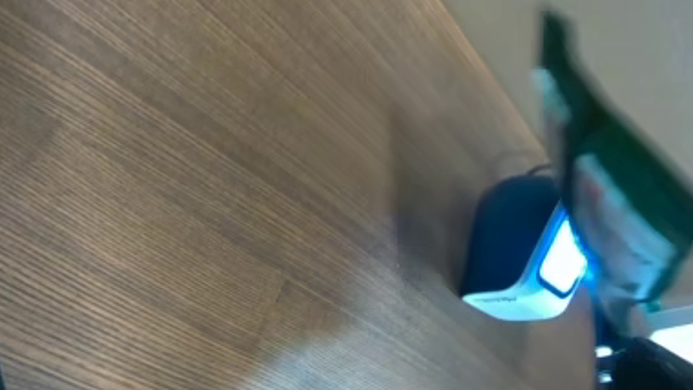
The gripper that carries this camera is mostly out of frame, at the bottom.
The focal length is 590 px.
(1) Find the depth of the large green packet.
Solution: Maybe 0.26 metres.
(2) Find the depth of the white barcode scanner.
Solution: Maybe 0.46 metres.
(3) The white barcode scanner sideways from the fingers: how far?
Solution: Probably 0.17 metres to the right.
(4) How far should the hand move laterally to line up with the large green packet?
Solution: My estimate is 0.15 metres to the right.
